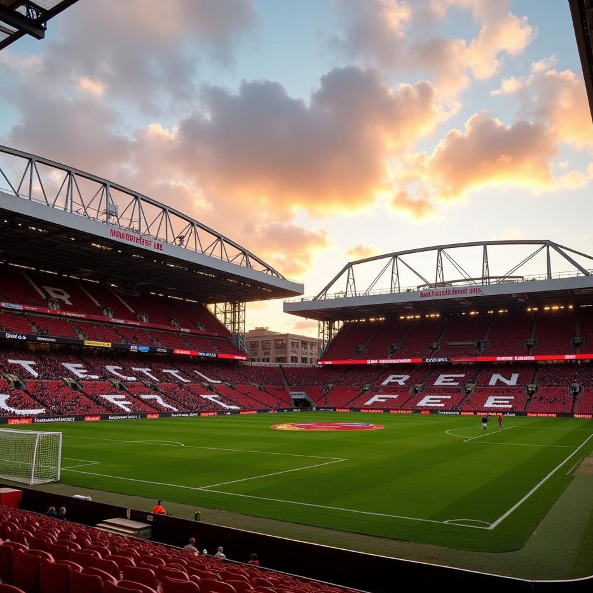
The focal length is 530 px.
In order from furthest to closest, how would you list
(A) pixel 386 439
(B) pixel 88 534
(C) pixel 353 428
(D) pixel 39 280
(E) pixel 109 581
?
(D) pixel 39 280 → (C) pixel 353 428 → (A) pixel 386 439 → (B) pixel 88 534 → (E) pixel 109 581

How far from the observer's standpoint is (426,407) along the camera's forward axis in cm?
6969

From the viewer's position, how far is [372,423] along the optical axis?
5244cm

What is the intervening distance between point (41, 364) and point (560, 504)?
53.2 metres

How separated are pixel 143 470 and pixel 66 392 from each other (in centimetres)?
3267

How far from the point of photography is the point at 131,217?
5990 cm

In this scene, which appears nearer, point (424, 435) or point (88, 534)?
point (88, 534)

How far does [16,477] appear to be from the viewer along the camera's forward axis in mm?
22893

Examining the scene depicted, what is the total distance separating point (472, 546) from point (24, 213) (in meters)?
45.7

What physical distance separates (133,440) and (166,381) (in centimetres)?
3164

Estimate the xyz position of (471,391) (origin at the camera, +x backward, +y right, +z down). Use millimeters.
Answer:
(-71645, 23468, 12715)

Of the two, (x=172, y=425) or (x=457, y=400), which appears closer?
(x=172, y=425)

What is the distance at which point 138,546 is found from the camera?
11218 mm

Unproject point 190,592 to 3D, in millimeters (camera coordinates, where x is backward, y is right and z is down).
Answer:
(-6300, -1256, 3513)

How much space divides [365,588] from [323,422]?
143ft

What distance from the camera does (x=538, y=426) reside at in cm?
4916

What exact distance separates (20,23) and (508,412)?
65.0 meters

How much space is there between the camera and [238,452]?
31.5 metres

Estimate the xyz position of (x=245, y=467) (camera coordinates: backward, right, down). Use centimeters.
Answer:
(-2628, -253, 847)

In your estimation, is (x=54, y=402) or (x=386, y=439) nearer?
(x=386, y=439)

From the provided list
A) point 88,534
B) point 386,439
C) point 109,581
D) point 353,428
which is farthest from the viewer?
point 353,428

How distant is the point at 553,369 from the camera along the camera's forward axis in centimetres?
7165

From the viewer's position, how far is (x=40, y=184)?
1956 inches
